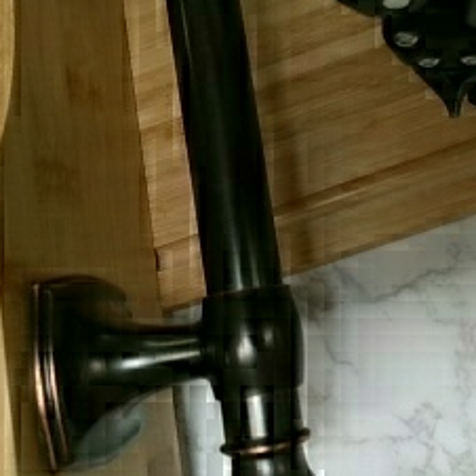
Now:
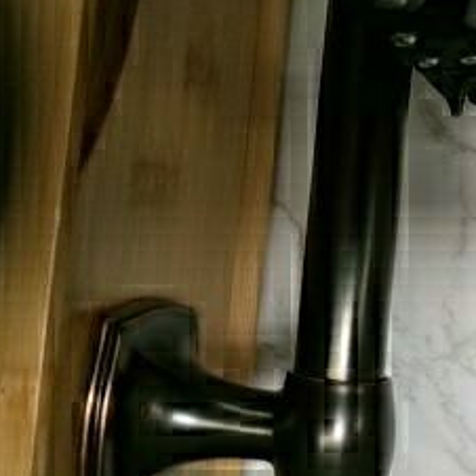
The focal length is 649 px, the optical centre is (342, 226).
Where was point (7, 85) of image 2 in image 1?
out of view
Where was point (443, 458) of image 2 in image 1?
out of view
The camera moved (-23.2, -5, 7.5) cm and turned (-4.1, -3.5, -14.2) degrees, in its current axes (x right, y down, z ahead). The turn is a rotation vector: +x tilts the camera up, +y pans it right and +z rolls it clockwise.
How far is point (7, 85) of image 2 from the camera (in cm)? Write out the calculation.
Match in image 1: out of view, so can't triangulate
Depth ≈ 11.4 cm
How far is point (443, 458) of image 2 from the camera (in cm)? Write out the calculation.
Match in image 1: out of view, so can't triangulate
Depth ≈ 22.2 cm
